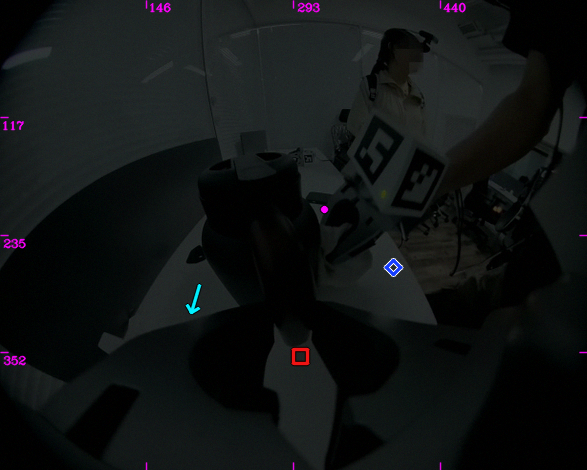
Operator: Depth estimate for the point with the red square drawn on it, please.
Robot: 169 mm
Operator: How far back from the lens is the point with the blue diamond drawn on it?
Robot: 271 mm
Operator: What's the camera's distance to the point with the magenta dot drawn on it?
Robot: 479 mm
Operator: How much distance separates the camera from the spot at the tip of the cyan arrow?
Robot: 220 mm
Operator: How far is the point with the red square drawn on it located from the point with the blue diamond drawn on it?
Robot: 248 mm
